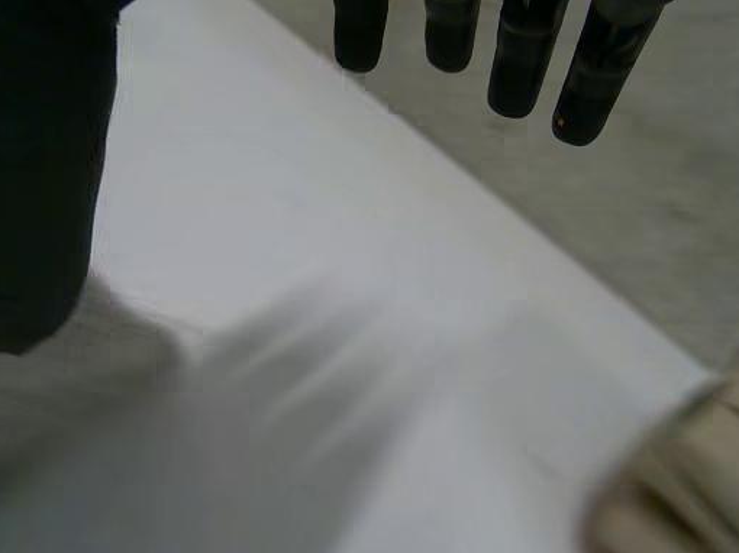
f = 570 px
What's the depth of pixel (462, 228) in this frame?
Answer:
It's about 20.8 inches away.
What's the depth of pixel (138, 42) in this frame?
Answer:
It's about 17.1 inches away.
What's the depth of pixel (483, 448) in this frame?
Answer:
It's about 11.9 inches away.
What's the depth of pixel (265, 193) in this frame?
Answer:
It's about 14.7 inches away.
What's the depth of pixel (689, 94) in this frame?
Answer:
It's about 22.7 inches away.
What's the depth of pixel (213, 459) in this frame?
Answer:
It's about 8.2 inches away.
